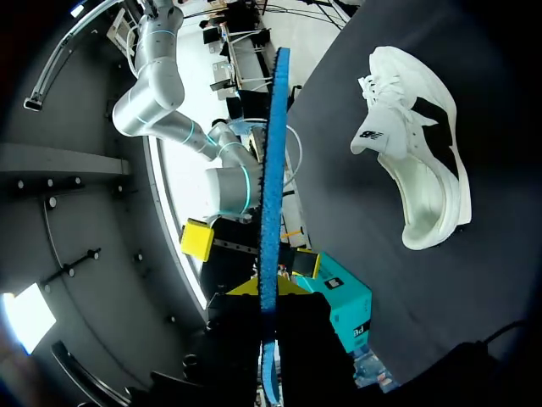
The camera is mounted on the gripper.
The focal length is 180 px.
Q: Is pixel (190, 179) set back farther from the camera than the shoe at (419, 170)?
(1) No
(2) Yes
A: (2)
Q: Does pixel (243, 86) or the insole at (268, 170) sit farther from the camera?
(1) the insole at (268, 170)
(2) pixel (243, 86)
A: (2)
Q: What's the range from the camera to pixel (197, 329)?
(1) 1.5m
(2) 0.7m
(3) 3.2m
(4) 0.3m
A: (3)
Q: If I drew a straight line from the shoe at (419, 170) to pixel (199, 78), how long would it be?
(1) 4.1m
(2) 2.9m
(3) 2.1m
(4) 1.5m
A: (1)
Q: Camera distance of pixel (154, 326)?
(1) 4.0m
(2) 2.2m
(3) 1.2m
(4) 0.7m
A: (2)
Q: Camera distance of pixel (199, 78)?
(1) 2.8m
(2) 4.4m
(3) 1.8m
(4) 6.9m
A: (1)
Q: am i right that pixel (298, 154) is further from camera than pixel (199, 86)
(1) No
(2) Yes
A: (1)
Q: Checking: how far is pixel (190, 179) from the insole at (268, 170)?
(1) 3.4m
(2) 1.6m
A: (1)
